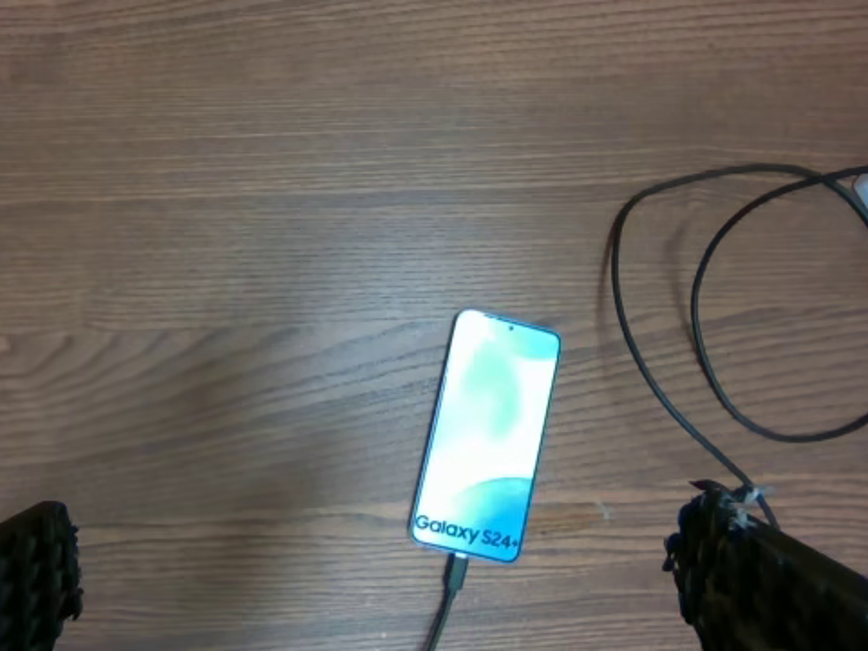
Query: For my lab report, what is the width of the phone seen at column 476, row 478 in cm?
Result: 7.5 centimetres.
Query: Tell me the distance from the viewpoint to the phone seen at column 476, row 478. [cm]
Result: 38.9 centimetres.
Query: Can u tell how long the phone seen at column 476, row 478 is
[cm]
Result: 15.8 centimetres.
